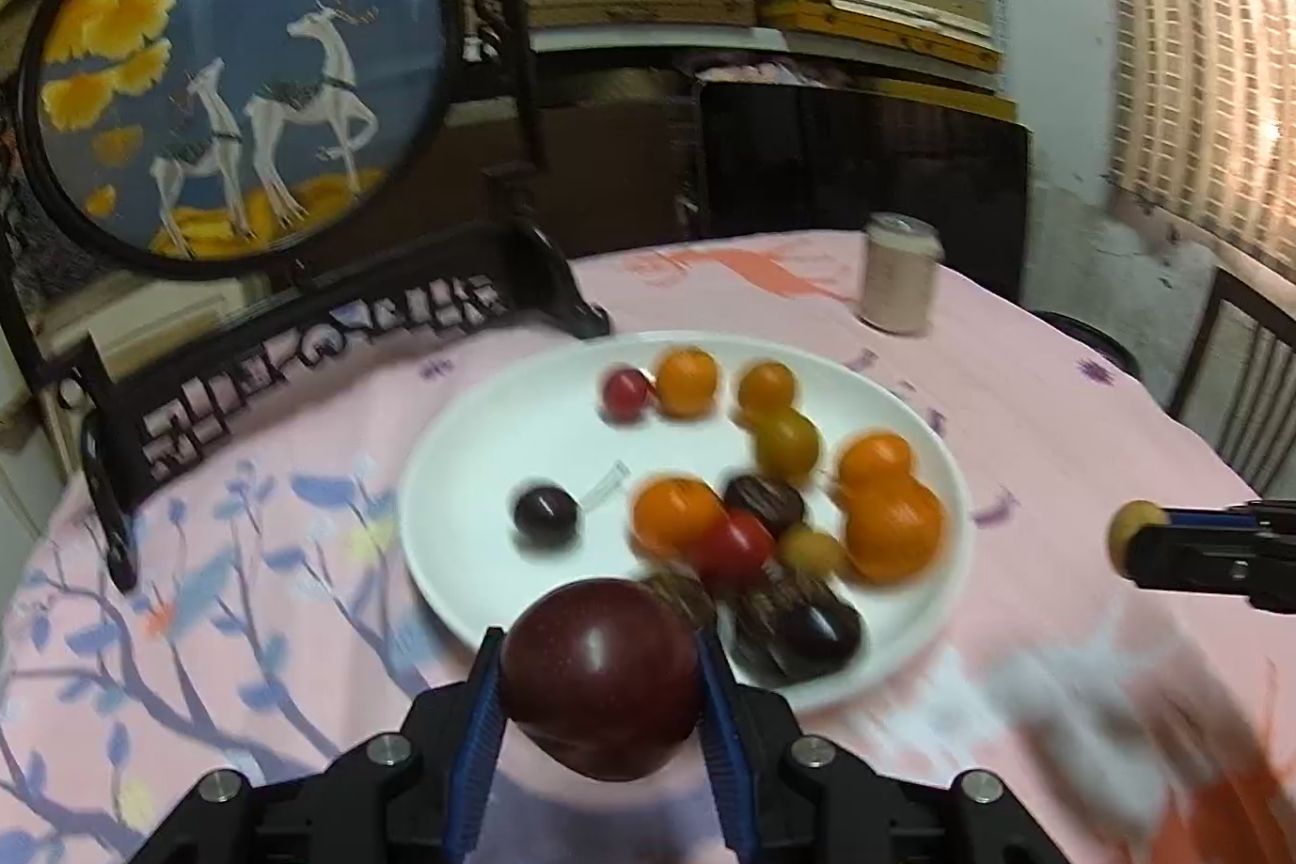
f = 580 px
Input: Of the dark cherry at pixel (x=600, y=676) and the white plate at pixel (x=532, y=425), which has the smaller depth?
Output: The dark cherry.
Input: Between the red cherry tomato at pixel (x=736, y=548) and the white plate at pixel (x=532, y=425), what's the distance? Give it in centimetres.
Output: ~15.2 centimetres.
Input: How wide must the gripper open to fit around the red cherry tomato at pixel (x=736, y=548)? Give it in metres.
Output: ~0.031 metres.
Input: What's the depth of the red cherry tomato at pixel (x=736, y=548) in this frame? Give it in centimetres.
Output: ~20.8 centimetres.
